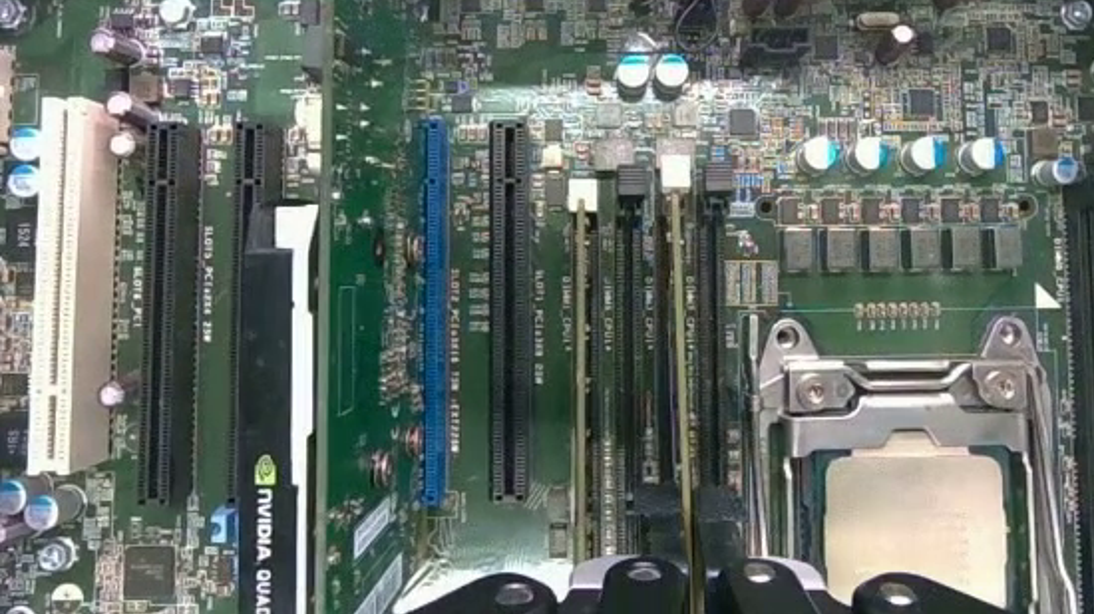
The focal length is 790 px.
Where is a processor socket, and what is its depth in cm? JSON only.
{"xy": [913, 475], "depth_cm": 18.6}
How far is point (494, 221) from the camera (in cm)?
19.3
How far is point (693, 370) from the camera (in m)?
0.191
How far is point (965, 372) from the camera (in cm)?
19.1
